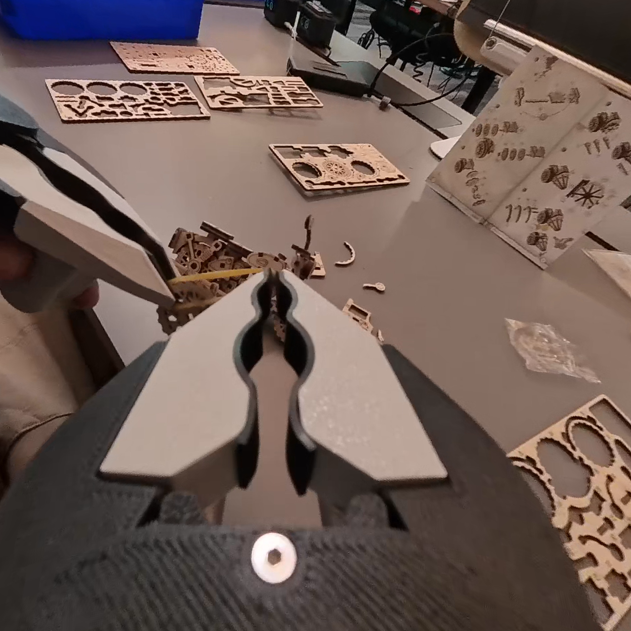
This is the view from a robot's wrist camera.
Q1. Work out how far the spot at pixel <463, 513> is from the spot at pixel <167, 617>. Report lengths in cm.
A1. ~4.6 cm

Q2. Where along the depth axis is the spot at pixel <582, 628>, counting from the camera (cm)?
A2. ~5.3 cm

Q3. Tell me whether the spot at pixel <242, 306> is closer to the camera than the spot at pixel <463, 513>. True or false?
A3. False

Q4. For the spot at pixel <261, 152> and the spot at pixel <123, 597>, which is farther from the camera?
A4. The spot at pixel <261, 152>

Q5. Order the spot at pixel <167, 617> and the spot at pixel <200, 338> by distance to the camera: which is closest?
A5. The spot at pixel <167, 617>

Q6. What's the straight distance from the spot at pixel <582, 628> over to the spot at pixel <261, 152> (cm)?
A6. ~44.8 cm

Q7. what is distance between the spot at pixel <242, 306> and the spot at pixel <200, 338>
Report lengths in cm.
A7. ~1.8 cm

